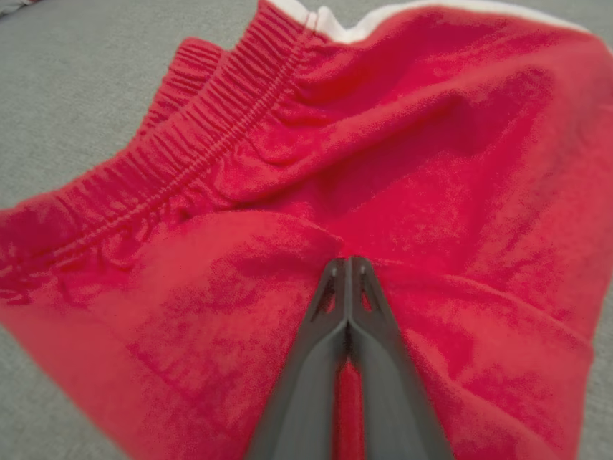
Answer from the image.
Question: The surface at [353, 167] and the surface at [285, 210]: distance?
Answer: 2.6 cm

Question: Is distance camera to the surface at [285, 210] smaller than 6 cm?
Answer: No

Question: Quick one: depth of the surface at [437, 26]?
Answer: 10.5 cm

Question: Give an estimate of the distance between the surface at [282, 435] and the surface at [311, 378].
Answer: 1.2 cm

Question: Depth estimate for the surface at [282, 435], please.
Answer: 5.7 cm

